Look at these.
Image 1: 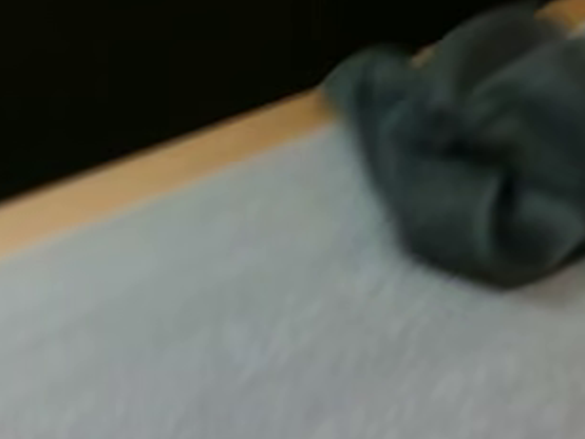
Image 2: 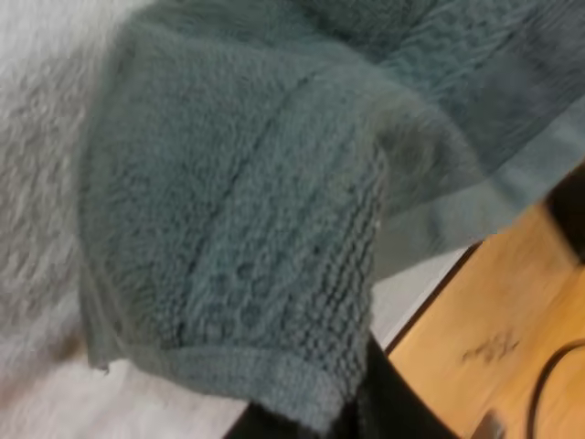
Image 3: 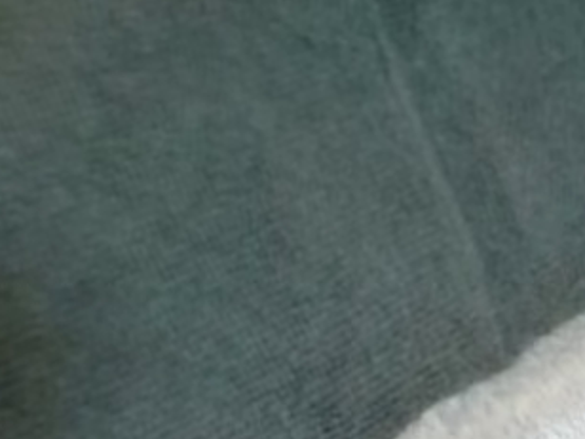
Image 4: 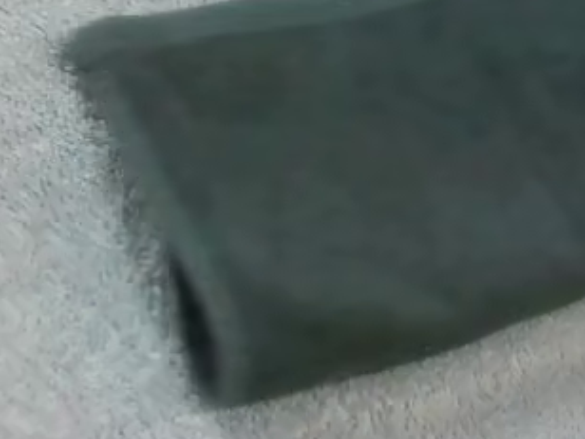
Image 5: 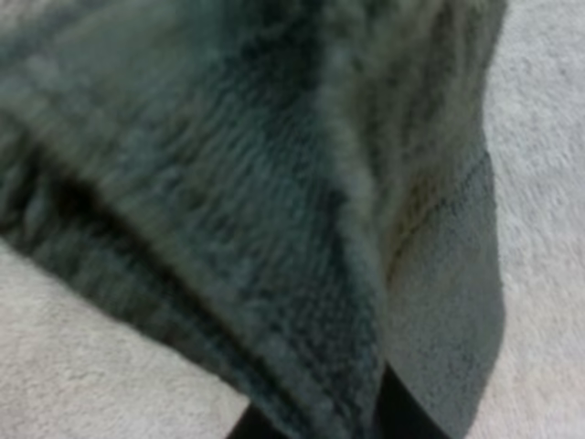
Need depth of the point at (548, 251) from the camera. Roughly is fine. 213 millimetres
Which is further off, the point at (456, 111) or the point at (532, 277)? the point at (532, 277)
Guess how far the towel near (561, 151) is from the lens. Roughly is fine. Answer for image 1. 628 millimetres
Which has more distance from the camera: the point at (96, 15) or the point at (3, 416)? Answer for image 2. the point at (96, 15)
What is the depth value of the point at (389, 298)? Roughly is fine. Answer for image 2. 393 millimetres
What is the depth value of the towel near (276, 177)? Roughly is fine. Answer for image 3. 242 millimetres
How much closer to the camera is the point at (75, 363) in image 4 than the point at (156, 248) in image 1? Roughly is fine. 351 millimetres
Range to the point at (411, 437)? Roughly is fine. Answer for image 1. 537 millimetres
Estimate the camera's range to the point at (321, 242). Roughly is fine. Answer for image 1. 674 millimetres
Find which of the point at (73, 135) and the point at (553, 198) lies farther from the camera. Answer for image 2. the point at (553, 198)
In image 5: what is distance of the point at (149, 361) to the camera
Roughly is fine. 154 millimetres
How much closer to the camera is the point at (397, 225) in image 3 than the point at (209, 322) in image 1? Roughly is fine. 368 millimetres
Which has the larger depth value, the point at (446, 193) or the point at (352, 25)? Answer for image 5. the point at (446, 193)
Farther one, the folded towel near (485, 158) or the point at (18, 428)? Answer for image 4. the folded towel near (485, 158)
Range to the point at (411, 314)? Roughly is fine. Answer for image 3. 261 millimetres
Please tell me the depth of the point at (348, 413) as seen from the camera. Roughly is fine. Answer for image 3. 251 millimetres
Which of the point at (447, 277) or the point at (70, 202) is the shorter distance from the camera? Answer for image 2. the point at (70, 202)
